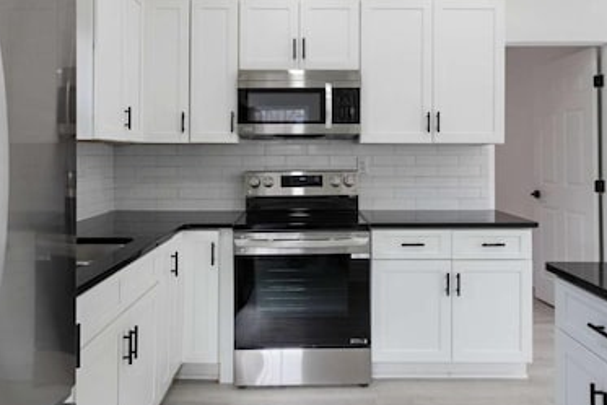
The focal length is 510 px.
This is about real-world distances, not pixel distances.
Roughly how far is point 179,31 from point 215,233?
4.27ft

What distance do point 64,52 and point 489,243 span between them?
263cm

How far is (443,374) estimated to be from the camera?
315 cm

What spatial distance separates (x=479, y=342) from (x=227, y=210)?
6.04 ft

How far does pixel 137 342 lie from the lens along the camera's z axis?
2267mm

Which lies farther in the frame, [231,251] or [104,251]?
[231,251]

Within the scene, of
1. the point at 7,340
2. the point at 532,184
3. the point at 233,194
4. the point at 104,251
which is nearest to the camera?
the point at 7,340

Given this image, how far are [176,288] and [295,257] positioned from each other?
68 centimetres

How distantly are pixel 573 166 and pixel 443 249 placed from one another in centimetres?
172

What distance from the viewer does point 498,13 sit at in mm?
3171

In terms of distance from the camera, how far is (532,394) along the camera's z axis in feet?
9.73

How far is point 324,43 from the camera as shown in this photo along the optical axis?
3.20 meters

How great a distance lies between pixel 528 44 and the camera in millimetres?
3569

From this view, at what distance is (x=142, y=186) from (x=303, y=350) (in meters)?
1.62

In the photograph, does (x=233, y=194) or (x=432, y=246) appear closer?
(x=432, y=246)

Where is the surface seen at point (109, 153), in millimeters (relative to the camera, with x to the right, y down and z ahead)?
(-1338, -347, 3562)

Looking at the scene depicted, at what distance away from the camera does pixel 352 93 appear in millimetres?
3176

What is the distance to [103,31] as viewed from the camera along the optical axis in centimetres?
252

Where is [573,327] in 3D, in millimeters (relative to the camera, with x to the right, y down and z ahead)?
(850, 388, 1647)

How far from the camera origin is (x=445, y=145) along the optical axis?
3635mm

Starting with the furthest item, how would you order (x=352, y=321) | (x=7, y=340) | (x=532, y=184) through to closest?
1. (x=532, y=184)
2. (x=352, y=321)
3. (x=7, y=340)

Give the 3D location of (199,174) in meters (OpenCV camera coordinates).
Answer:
(-0.74, -0.21, 3.65)

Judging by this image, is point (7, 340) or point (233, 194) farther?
point (233, 194)
